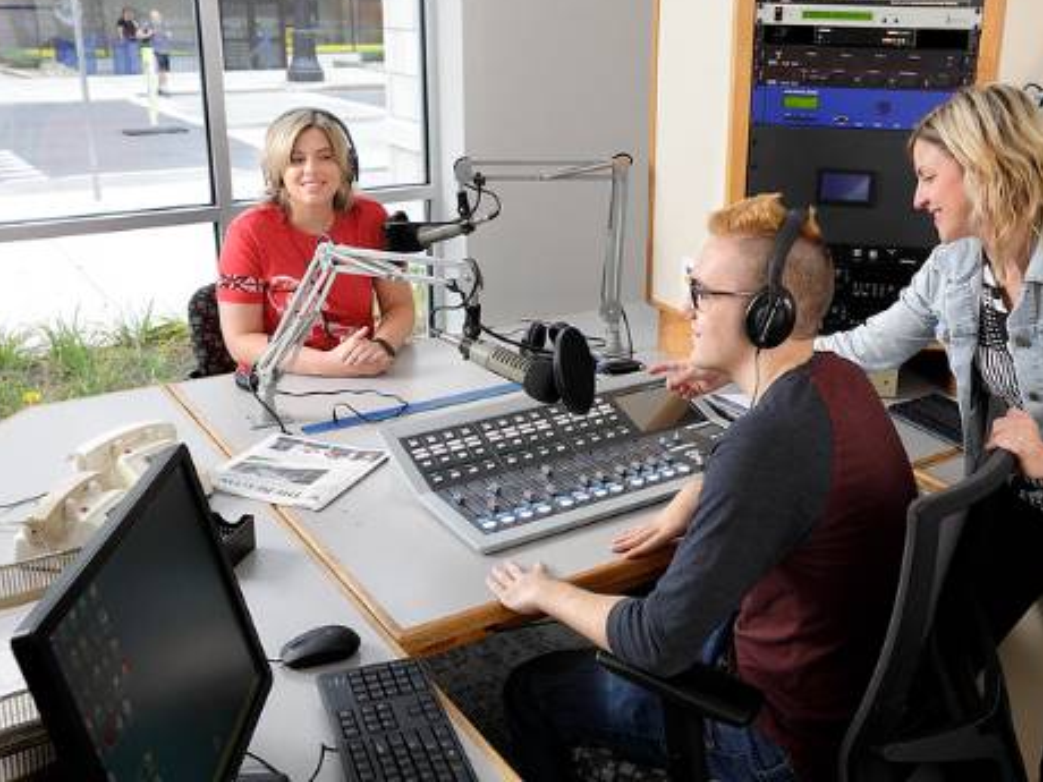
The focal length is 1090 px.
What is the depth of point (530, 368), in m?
1.46
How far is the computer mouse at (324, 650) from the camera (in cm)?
138.0
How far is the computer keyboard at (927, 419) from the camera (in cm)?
229.5
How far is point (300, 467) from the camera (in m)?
1.90
